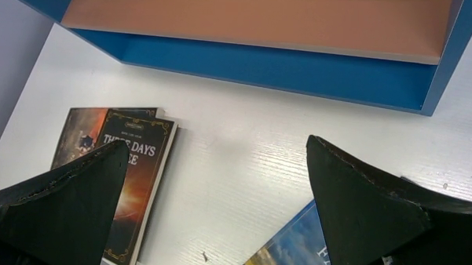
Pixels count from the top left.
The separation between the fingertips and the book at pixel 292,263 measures 0.260 metres.
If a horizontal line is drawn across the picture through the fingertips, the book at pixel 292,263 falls below it.
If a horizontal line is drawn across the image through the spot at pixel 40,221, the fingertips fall above it.
